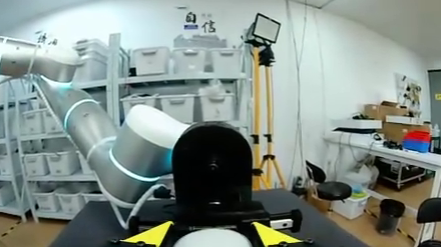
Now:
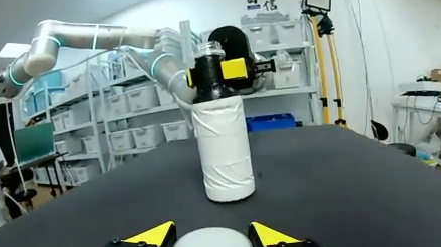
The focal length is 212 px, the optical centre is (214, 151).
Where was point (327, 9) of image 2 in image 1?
[272, 41]
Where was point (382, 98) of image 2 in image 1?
[312, 132]
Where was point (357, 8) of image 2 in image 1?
[300, 41]
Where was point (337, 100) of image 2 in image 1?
[267, 135]
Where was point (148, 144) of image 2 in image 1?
[63, 172]
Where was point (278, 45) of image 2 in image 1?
[212, 74]
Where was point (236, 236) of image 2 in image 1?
on the gripper
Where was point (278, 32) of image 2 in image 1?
[214, 59]
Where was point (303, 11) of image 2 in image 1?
[247, 40]
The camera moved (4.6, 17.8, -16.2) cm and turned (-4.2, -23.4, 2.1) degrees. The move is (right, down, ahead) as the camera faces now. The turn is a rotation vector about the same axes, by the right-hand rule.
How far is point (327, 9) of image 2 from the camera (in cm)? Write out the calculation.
Match in image 1: (272, 41)
Lens distortion: too large to triangulate
Estimated depth ≈ 131.5 cm
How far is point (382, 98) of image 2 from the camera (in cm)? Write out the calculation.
Match in image 1: (312, 132)
Lens distortion: too large to triangulate
Estimated depth ≈ 189.3 cm
